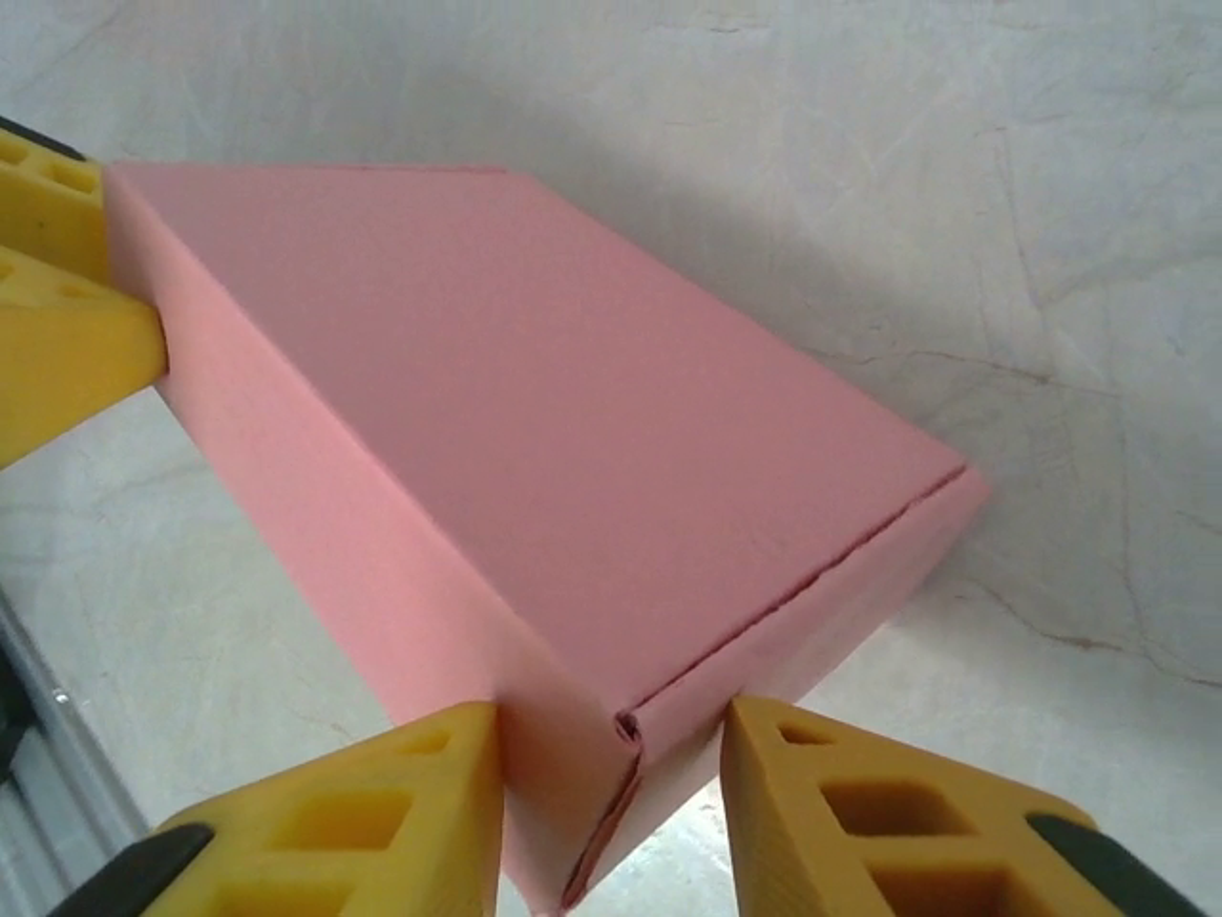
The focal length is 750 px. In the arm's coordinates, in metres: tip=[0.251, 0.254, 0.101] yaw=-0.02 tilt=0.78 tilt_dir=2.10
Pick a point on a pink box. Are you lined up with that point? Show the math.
Pink box: at (554, 488)
Spot straight below the gripper: (614, 744)
Offset right in the picture ≈ -0.009 m
Offset up in the picture ≈ 0.033 m
Picture right, in the arm's axes = (cos(yaw), sin(yaw)) = (cos(-0.02), sin(-0.02)) = (1.000, -0.020)
Picture up, in the arm's axes = (-sin(yaw), cos(yaw)) = (0.020, 1.000)
Move = offset right * picture right + offset up * picture up = -0.009 * (1.000, -0.020) + 0.033 * (0.020, 1.000) = (-0.008, 0.033) m
New position = tip + move = (0.251, 0.254) + (-0.008, 0.033) = (0.243, 0.287) m
Length of the move = sqrt((-0.008)^2 + 0.033^2) = 0.034 m
Lined up (within 0.02 m)? 0.034 >= 0.02, so no
